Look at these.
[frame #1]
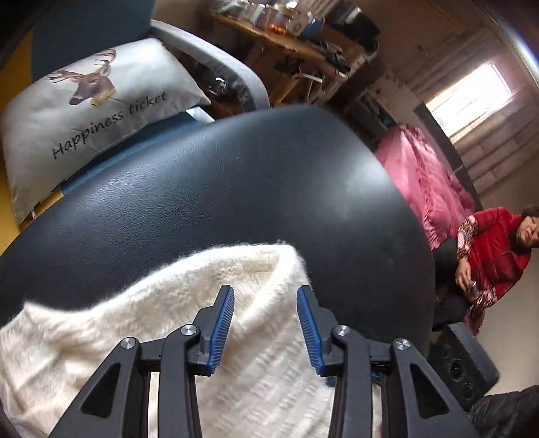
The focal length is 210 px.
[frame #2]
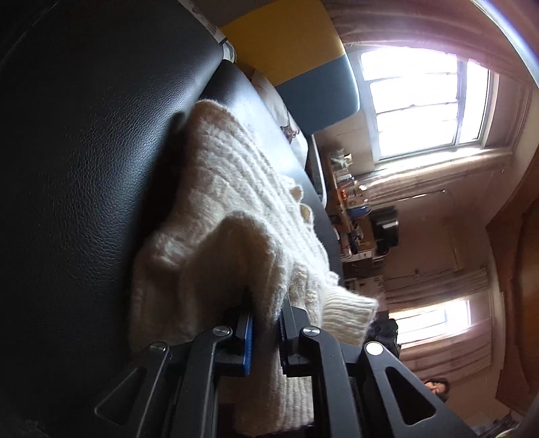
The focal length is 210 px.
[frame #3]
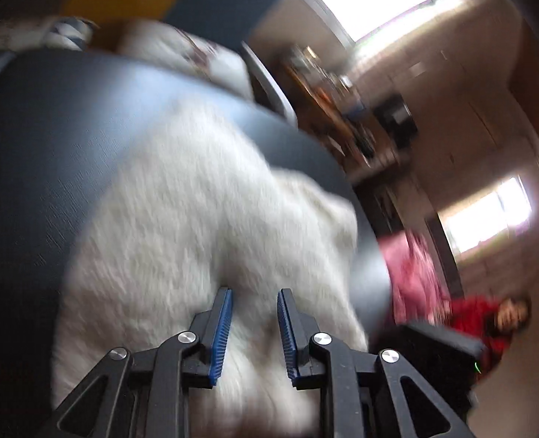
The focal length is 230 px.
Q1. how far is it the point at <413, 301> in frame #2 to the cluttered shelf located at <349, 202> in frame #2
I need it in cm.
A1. 208.5

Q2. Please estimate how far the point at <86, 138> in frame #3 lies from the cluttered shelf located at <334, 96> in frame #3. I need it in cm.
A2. 151.0

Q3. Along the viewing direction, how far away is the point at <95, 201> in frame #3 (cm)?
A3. 15.2

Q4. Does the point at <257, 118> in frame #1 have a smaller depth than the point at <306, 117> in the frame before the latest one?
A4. yes

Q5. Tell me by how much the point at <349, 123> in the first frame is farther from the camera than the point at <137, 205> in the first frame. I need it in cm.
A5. 182.2

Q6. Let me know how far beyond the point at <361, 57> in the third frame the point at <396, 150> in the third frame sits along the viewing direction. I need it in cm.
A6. 89.0

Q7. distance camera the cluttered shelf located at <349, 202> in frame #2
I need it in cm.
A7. 174.9

